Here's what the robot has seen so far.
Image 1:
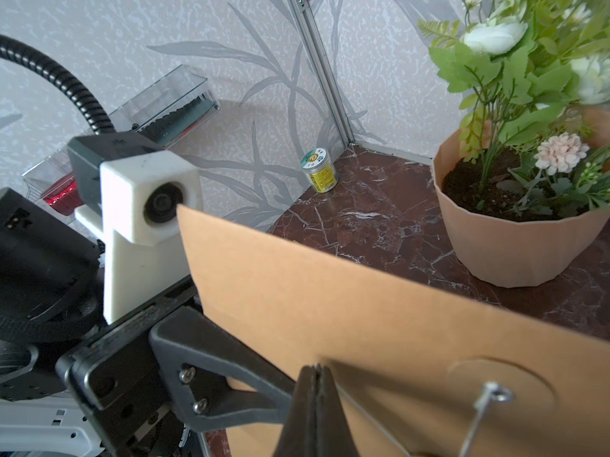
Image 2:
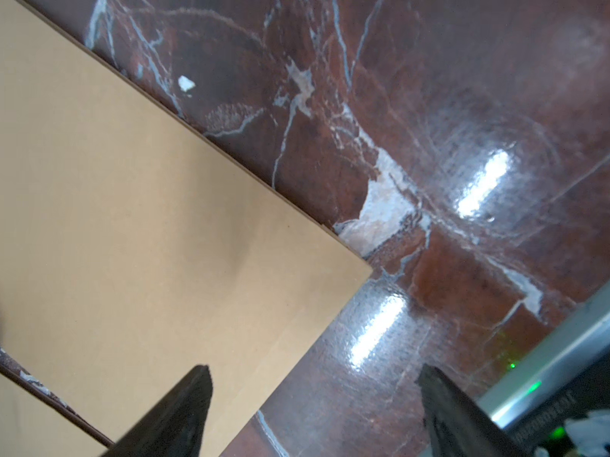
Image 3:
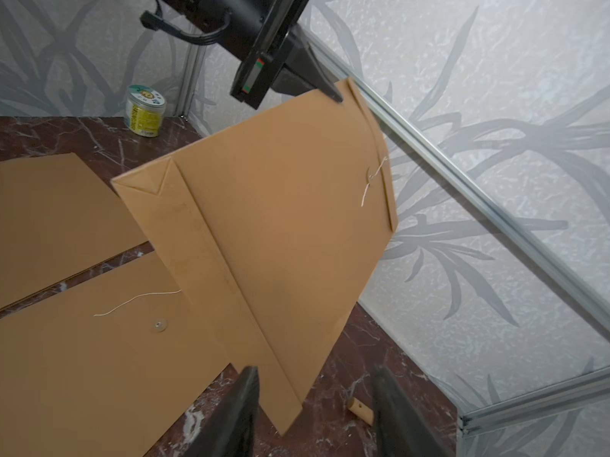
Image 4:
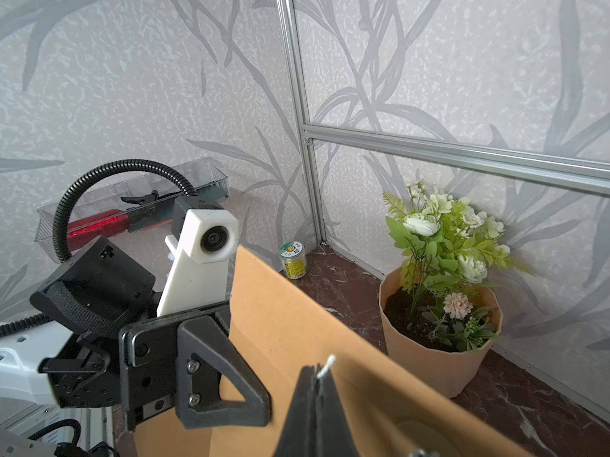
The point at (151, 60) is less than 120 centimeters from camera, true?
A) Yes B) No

A

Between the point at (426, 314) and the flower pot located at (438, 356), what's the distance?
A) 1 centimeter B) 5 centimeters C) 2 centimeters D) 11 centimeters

D

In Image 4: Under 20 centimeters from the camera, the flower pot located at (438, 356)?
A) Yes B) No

B

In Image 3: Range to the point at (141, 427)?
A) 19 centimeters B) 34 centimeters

B

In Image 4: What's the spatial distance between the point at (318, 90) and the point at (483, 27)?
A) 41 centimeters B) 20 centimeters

A

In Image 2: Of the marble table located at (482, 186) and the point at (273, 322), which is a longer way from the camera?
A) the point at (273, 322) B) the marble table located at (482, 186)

A

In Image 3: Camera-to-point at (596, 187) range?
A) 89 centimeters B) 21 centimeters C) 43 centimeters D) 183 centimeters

C

